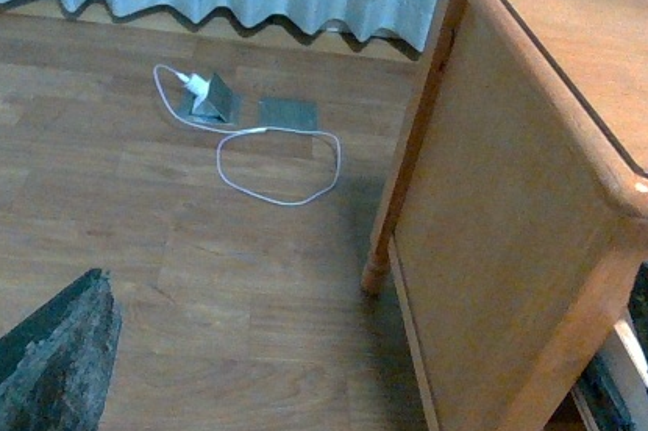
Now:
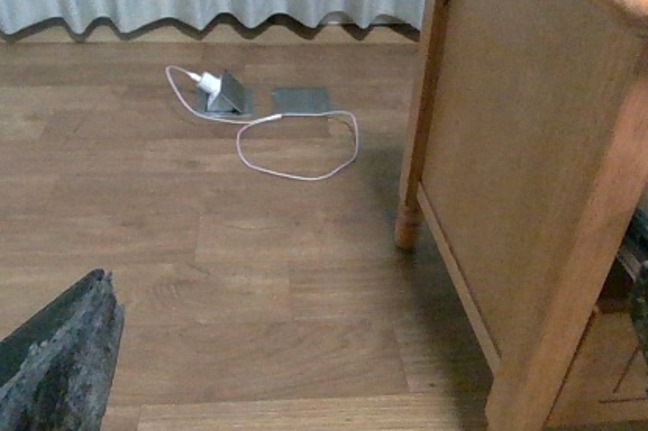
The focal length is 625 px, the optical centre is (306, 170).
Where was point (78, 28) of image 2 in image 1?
[71, 6]
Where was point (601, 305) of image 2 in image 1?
[548, 429]
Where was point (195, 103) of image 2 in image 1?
[181, 105]
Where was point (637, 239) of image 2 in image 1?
[591, 385]
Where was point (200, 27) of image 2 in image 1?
[196, 20]
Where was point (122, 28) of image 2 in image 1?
[116, 11]
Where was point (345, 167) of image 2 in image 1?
[323, 195]
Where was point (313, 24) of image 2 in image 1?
[311, 30]
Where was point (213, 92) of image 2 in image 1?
[199, 96]
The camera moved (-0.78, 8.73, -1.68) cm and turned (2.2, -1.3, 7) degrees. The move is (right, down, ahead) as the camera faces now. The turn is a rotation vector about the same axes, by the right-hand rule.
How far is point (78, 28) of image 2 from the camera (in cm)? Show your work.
Same point in image 1: (71, 6)
Lens distortion: small
Without the rotation = (71, 6) rotated by (-2.2, 1.3, -7) degrees = (72, 61)
Parallax in y = 61 − 28 = 33 px
Pixels from centre = 61 − 170 = -109 px
Depth = (focal length × move down − pixels from centre × move ahead) / parallax = (625 × 8.73 − (-109) × (-1.68)) / 33 = (5456.25 − 183.12) / 33 = 5273.13 / 33 = 159.8 cm
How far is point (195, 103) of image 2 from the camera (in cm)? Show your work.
Same point in image 1: (181, 105)
Lens distortion: small
Without the rotation = (181, 105) rotated by (-2.2, 1.3, -7) degrees = (191, 144)
Parallax in y = 144 − 103 = 41 px
Pixels from centre = 144 − 170 = -26 px
Depth = (focal length × move down − pixels from centre × move ahead) / parallax = (625 × 8.73 − (-26) × (-1.68)) / 41 = (5456.25 − 43.68) / 41 = 5412.57 / 41 = 132.0 cm
